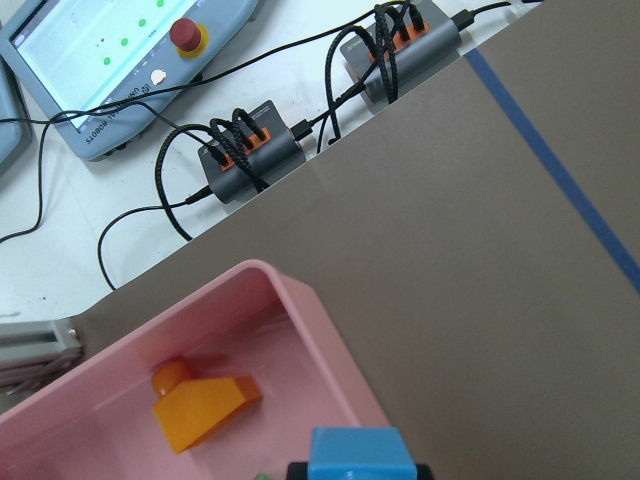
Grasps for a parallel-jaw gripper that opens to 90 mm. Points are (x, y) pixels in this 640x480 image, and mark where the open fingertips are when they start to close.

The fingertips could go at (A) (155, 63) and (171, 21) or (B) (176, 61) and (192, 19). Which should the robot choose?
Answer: B

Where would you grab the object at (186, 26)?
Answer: [[175, 60], [211, 22]]

